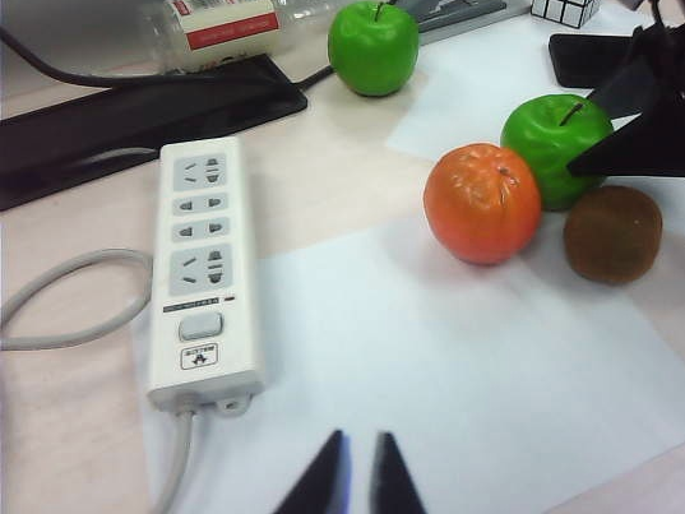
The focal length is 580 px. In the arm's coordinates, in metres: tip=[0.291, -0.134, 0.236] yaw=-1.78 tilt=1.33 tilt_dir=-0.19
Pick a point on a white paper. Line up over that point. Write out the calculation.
White paper: at (459, 387)
Going straight down, the gripper lands: below the image
Error right in the image ≈ 0.023 m
Error up in the image ≈ 0.132 m
Image right, in the arm's axes = (cos(yaw), sin(yaw)) = (cos(-1.78), sin(-1.78)) = (-0.208, -0.978)
Image up, in the arm's axes = (-sin(yaw), cos(yaw)) = (0.978, -0.208)
Move = error right × image right + error up × image up = 0.023 × (-0.208, -0.978) + 0.132 × (0.978, -0.208) = (0.124, -0.050) m
Goal = tip + move = (0.291, -0.134) + (0.124, -0.050) = (0.415, -0.184) m
Distance to move = √(0.124² + (-0.050)²) = 0.134 m
Lined up before the move (within 0.02 m)? 0.134 ≥ 0.02, so no
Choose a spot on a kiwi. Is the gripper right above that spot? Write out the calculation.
Kiwi: at (615, 236)
Going straight down, the gripper lands: below the image
Error right in the image ≈ 0.121 m
Error up in the image ≈ 0.212 m
Image right, in the arm's axes = (cos(yaw), sin(yaw)) = (cos(-1.78), sin(-1.78)) = (-0.208, -0.978)
Image up, in the arm's axes = (-sin(yaw), cos(yaw)) = (0.978, -0.208)
Move = error right × image right + error up × image up = 0.121 × (-0.208, -0.978) + 0.212 × (0.978, -0.208) = (0.182, -0.162) m
Goal = tip + move = (0.291, -0.134) + (0.182, -0.162) = (0.473, -0.296) m
Distance to move = √(0.182² + (-0.162)²) = 0.244 m
Lined up (within 0.02 m)? 0.244 ≥ 0.02, so no
